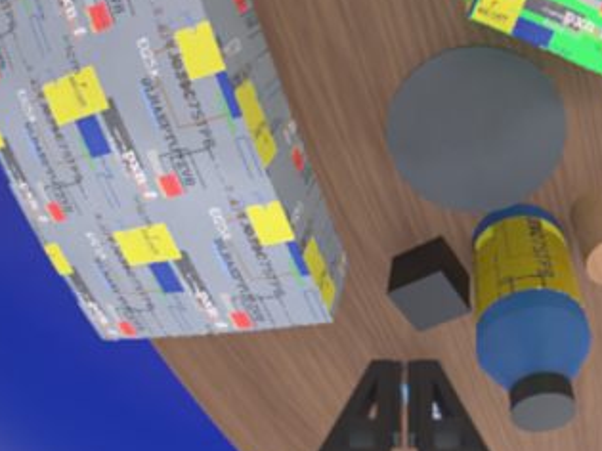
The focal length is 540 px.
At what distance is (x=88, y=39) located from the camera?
253 mm

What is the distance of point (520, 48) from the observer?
10.11 inches

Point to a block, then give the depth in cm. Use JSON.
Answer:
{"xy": [429, 285], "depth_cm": 31.1}

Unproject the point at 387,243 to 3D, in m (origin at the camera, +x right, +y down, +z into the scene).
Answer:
(0.055, 0.012, 0.346)

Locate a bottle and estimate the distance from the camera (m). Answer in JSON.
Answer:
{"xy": [528, 314], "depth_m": 0.232}

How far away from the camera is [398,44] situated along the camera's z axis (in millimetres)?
274

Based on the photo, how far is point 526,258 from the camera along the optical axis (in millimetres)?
263

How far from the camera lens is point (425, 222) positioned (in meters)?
0.331

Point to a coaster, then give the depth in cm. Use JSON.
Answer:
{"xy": [476, 128], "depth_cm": 28.4}

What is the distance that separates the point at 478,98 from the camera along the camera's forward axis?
0.900 feet

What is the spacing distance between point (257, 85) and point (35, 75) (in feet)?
0.424

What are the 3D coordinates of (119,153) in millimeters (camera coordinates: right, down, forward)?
(-101, -36, 286)

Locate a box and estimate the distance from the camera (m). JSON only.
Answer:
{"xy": [559, 12], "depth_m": 0.190}

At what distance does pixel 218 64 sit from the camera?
0.795 feet

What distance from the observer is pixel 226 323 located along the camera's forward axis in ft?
1.107
